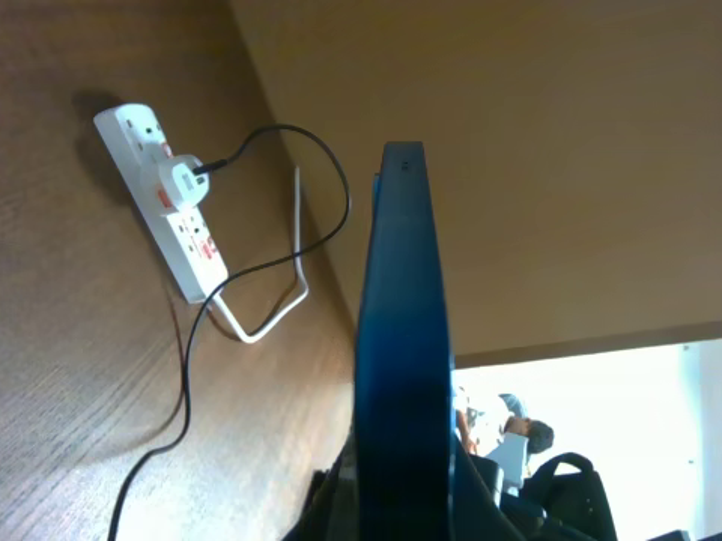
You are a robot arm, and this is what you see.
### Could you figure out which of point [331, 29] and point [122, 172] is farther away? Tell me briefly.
point [331, 29]

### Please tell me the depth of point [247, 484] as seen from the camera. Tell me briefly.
That's 57.1 centimetres.

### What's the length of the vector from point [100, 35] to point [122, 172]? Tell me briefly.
Around 14.2 centimetres, point to point.

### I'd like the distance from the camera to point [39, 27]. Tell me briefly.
I'd estimate 44.3 centimetres.

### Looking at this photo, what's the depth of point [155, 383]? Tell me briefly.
Point [155, 383] sits about 47.5 centimetres away.

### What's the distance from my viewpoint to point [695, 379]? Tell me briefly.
Its depth is about 268.2 centimetres.

